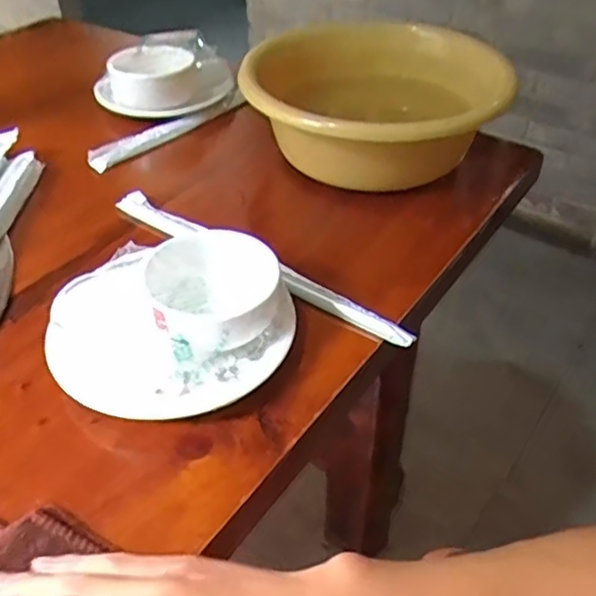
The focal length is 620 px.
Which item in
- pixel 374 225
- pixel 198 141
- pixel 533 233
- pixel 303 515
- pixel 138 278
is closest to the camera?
pixel 138 278

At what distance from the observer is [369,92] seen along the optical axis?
0.697 metres

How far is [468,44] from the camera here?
0.610 meters

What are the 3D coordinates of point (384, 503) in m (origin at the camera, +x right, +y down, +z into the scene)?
(0.130, 0.310, 0.936)

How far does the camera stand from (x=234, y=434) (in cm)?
38.1

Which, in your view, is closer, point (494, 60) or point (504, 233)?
point (494, 60)

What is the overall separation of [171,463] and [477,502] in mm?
892

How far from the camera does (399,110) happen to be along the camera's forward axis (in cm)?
69.3

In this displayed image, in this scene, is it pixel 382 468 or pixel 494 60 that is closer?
pixel 494 60

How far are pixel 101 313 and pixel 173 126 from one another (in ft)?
1.040

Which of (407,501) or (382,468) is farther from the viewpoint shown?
(407,501)

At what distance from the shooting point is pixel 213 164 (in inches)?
27.94

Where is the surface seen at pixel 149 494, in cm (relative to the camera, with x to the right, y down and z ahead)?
(-8.5, 11.2, 35.3)

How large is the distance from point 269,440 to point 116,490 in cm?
9.3

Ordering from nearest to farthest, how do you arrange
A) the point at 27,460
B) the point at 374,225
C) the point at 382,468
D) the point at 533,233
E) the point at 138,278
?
the point at 27,460, the point at 138,278, the point at 374,225, the point at 382,468, the point at 533,233

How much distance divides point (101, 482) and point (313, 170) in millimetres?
346

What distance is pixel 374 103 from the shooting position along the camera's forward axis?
2.309 feet

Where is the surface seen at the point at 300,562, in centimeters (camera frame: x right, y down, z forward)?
(0.4, 46.1, 108.1)

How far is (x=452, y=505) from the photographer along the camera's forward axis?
3.650 feet

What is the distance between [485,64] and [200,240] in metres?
0.358

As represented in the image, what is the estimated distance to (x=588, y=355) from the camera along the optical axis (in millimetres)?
1434

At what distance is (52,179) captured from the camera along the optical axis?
59.8 cm

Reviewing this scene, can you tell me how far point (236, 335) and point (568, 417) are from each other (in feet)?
3.697
